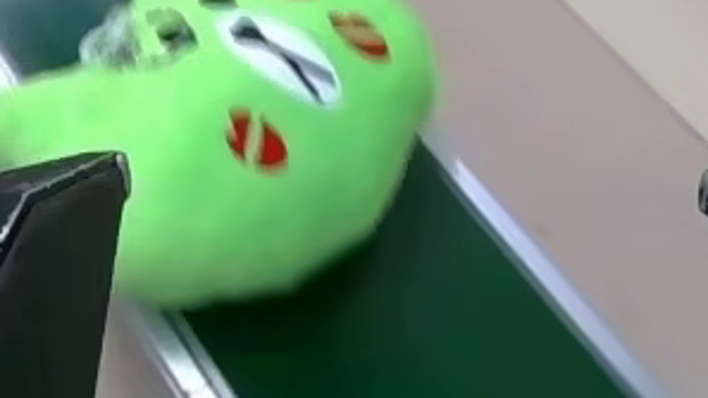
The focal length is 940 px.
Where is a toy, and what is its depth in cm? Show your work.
Pixel: (261, 91)
Opposite edges: (127, 7), (352, 243)
Apparent size = sqrt((352 - 127)^2 + (243 - 7)^2) = 326 px
Physical size ≈ 7.5 cm
Depth = focal length * physical size / apparent size = 940 * 7.5 / 326 = 21.6 cm
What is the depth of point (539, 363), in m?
0.216
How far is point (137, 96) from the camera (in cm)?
20.0
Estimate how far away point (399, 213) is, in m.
0.236
